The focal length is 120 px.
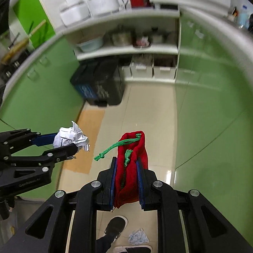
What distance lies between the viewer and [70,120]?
102.1cm

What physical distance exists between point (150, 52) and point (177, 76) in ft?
1.012

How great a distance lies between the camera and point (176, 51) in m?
0.761

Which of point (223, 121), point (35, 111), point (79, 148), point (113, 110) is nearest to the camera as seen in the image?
point (79, 148)

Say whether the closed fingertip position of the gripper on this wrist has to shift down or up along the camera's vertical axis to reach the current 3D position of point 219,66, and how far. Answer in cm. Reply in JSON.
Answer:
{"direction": "up", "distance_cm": 19.0}

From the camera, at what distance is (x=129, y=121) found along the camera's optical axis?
3.380ft

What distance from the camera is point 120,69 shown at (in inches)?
40.68

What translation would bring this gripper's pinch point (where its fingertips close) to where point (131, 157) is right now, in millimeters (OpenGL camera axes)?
(4, 13, 17)

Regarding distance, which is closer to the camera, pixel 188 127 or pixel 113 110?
pixel 188 127

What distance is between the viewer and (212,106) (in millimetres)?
266

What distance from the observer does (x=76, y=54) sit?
930 millimetres

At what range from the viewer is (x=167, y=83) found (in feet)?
3.557

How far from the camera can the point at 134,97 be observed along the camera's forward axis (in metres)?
1.145

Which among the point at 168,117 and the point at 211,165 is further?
the point at 168,117

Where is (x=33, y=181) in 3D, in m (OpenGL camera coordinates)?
(-0.091, -0.053, -0.081)

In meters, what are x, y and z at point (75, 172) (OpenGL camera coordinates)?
(-0.436, -0.383, -0.897)

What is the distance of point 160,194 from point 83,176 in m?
0.954

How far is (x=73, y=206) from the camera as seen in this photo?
58mm

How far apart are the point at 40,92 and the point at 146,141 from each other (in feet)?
2.849

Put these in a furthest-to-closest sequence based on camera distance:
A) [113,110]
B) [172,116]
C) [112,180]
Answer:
[113,110], [172,116], [112,180]

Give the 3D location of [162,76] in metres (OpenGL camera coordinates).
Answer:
(0.341, 0.481, -1.051)

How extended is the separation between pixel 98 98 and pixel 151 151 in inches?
25.70

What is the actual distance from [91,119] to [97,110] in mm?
110

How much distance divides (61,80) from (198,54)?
37.52 inches

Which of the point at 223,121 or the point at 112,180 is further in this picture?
the point at 223,121

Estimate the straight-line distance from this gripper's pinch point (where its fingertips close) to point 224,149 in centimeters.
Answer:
21.2

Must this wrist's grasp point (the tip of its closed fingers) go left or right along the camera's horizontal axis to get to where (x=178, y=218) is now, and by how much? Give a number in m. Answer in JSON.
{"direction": "right", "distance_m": 0.024}
